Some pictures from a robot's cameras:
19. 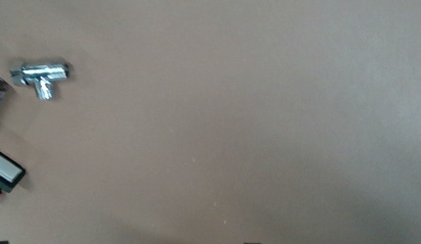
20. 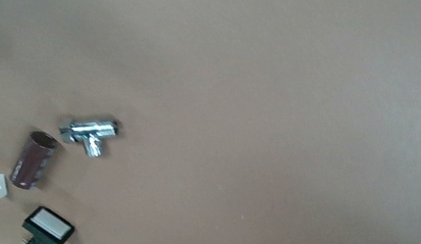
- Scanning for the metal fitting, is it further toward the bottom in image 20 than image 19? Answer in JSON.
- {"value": "yes"}
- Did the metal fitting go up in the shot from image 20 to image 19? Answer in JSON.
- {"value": "yes"}
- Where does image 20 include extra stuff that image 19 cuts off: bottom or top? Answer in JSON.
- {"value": "top"}
